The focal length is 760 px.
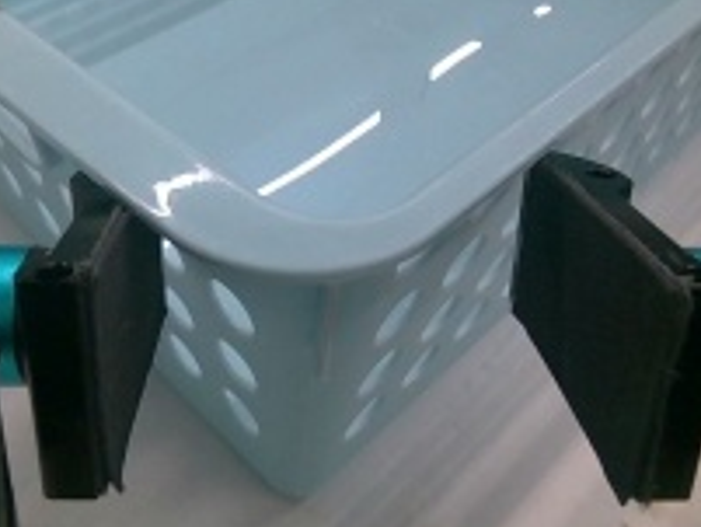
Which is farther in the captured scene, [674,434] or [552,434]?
[552,434]

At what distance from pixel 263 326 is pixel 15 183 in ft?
0.31

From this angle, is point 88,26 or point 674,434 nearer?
point 674,434

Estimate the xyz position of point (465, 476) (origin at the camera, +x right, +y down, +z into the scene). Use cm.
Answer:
(2.2, 4.1, 15.3)

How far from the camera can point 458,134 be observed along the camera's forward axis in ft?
0.71

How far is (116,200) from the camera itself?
83mm

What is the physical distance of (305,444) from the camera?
113 mm

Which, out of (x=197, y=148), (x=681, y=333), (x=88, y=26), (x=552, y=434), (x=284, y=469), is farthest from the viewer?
(x=88, y=26)

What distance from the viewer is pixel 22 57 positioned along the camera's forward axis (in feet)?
0.31

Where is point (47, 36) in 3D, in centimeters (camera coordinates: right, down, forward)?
(-9.7, -7.2, 22.8)

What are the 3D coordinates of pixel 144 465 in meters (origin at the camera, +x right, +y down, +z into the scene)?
(-0.040, 0.039, 0.146)

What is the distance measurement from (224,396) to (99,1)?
17.2 centimetres

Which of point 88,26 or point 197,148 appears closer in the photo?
point 197,148

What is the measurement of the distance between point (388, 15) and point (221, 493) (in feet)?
0.56

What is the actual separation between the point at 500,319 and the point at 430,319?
58mm

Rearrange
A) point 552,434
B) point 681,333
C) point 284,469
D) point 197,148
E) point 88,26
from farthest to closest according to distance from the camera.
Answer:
point 88,26 > point 197,148 > point 552,434 > point 284,469 > point 681,333

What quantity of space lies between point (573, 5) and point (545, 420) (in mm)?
165

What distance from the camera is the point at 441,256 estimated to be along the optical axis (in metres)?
0.10

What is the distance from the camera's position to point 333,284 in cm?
8.0

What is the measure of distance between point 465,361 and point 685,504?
49mm

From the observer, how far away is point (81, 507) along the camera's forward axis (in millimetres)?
139

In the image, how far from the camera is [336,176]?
202mm

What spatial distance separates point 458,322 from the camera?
0.476 feet
